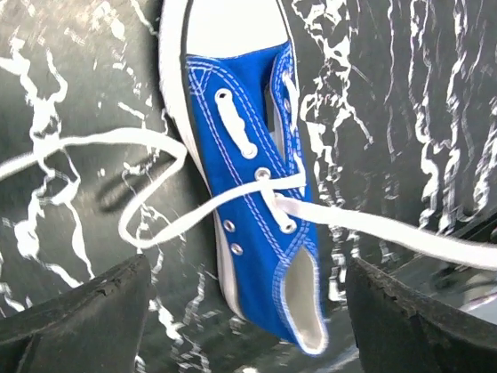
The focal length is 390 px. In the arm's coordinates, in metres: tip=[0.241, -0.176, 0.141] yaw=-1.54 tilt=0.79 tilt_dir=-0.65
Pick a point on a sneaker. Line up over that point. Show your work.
Sneaker: pixel (227, 44)
Spot straight below the gripper: (143, 197)
Offset right in the image ≈ 0.038 m
Offset up in the image ≈ 0.090 m
Image right, in the arm's axes = (cos(yaw), sin(yaw)) = (cos(-1.54), sin(-1.54)) = (0.031, -1.000)
Image up, in the arm's axes = (-sin(yaw), cos(yaw)) = (1.000, 0.031)
Move = offset right × image right + offset up × image up = 0.038 × (0.031, -1.000) + 0.090 × (1.000, 0.031) = (0.091, -0.035) m
New position = tip + move = (0.241, -0.176) + (0.091, -0.035) = (0.332, -0.211) m
Distance to move = √(0.091² + (-0.035)²) = 0.097 m
Lined up before the move (within 0.02 m)? 0.097 ≥ 0.02, so no
